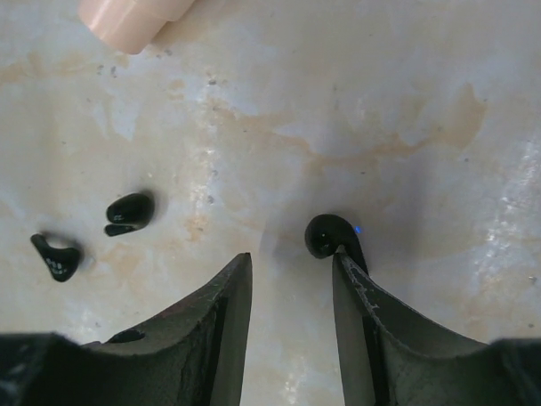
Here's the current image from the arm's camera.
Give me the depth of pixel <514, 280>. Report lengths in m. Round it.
about 0.13 meters
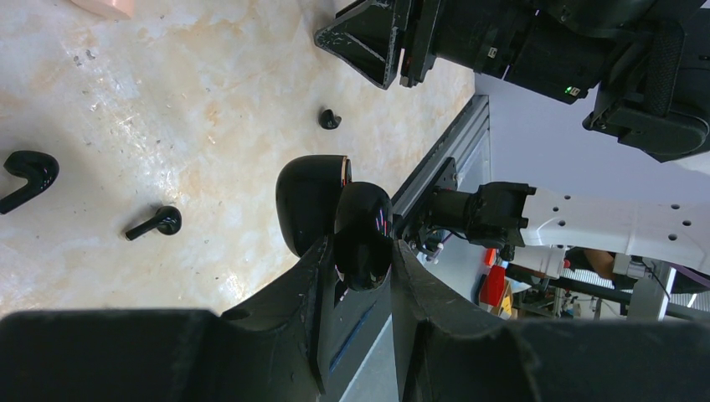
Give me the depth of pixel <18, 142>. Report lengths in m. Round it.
about 0.17 meters
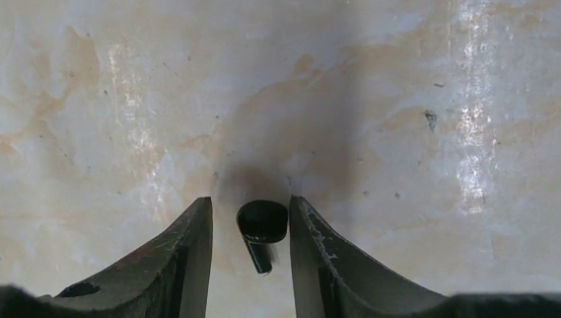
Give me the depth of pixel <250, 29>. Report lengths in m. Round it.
about 0.13 meters
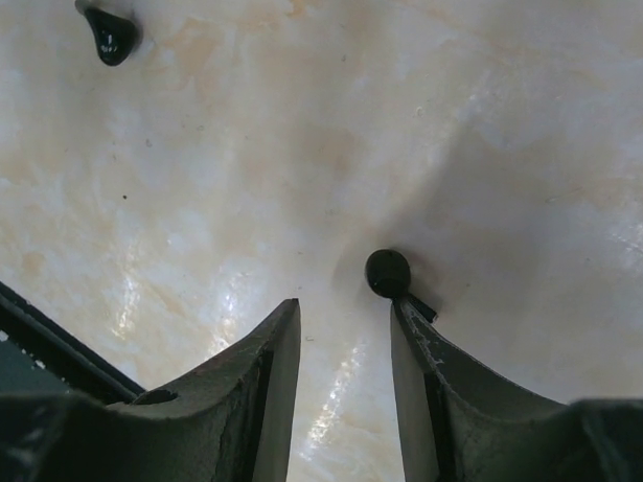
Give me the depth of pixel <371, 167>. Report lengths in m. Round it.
about 0.15 meters
